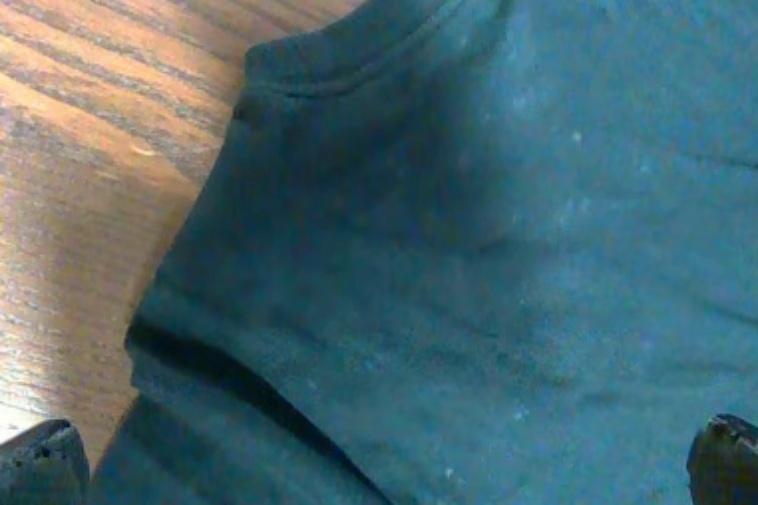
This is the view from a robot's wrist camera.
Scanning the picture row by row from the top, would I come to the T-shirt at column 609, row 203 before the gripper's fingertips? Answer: yes
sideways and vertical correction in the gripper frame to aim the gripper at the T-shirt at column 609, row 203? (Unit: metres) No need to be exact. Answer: 0.08 metres to the right / 0.03 metres down
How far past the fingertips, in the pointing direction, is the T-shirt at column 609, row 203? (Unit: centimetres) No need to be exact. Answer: 16 centimetres
